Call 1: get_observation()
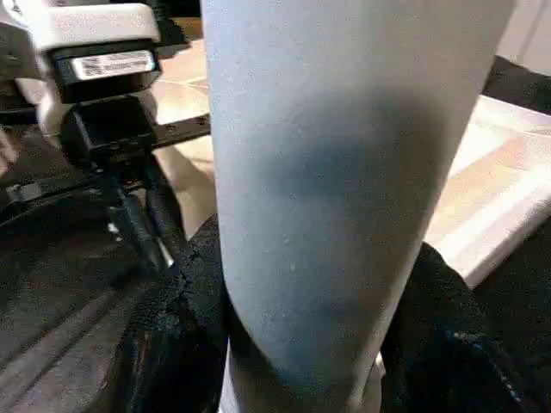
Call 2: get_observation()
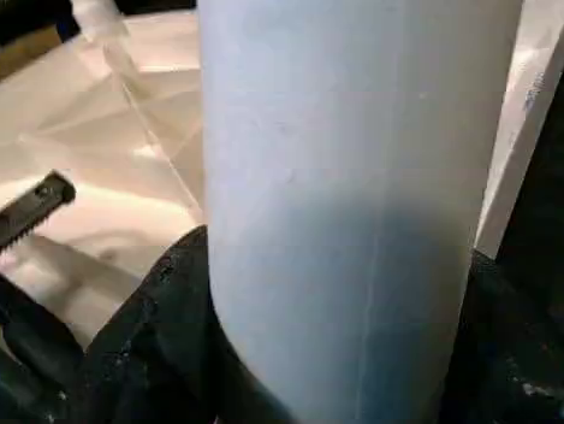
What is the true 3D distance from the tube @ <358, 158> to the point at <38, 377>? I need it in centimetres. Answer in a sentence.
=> The Euclidean distance from the tube @ <358, 158> to the point at <38, 377> measures 19.0 cm.
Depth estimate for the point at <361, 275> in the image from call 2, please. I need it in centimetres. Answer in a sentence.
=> Seen from the camera, the point at <361, 275> in the image from call 2 lies at a depth of 6.1 cm.
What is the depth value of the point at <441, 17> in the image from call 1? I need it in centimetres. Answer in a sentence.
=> Judging by eye, the point at <441, 17> in the image from call 1 is 3.9 cm from the camera.
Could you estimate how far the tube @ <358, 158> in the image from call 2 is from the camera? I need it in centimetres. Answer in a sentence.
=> From where the picture was taken, the tube @ <358, 158> in the image from call 2 is about 5.5 cm away.
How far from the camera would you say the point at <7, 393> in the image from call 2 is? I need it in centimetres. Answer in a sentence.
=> The point at <7, 393> in the image from call 2 lies at roughly 18.2 cm from the camera.
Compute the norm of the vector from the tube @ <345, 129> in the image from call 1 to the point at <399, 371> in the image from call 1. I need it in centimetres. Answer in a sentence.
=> The estimated distance from the point at <399, 371> in the image from call 1 to the tube @ <345, 129> in the image from call 1 is 4.9 cm.
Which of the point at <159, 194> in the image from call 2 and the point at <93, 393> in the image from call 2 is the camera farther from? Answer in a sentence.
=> Of the point at <159, 194> in the image from call 2 and the point at <93, 393> in the image from call 2, the more distant from the viewpoint is the point at <159, 194> in the image from call 2.
